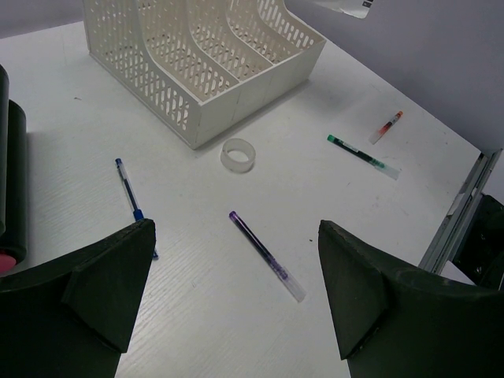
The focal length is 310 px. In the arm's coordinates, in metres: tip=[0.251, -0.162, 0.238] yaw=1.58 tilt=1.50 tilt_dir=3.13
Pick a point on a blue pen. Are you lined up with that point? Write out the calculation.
Blue pen: at (134, 201)
Where the gripper would land, going straight down: (185, 327)
Gap right in the picture ≈ -0.083 m
Gap up in the picture ≈ 0.143 m
Picture right, in the arm's axes = (cos(yaw), sin(yaw)) = (cos(1.58), sin(1.58)) = (-0.009, 1.000)
Picture up, in the arm's axes = (-sin(yaw), cos(yaw)) = (-1.000, -0.009)
Move = gap right * picture right + gap up * picture up = -0.083 * (-0.009, 1.000) + 0.143 * (-1.000, -0.009) = (-0.142, -0.084) m
Target = tip + move = (0.251, -0.162) + (-0.142, -0.084) = (0.109, -0.246) m
Distance to move = sqrt((-0.142)^2 + (-0.084)^2) = 0.165 m
Lined up (within 0.02 m)? 0.165 >= 0.02, so no
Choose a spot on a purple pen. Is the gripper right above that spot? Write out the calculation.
Purple pen: at (286, 277)
Where the gripper would land, going straight down: (185, 327)
Gap right in the picture ≈ 0.118 m
Gap up in the picture ≈ 0.066 m
Picture right, in the arm's axes = (cos(yaw), sin(yaw)) = (cos(1.58), sin(1.58)) = (-0.009, 1.000)
Picture up, in the arm's axes = (-sin(yaw), cos(yaw)) = (-1.000, -0.009)
Move = gap right * picture right + gap up * picture up = 0.118 * (-0.009, 1.000) + 0.066 * (-1.000, -0.009) = (-0.067, 0.117) m
Target = tip + move = (0.251, -0.162) + (-0.067, 0.117) = (0.184, -0.045) m
Distance to move = sqrt((-0.067)^2 + 0.117^2) = 0.135 m
Lined up (within 0.02 m)? 0.135 >= 0.02, so no
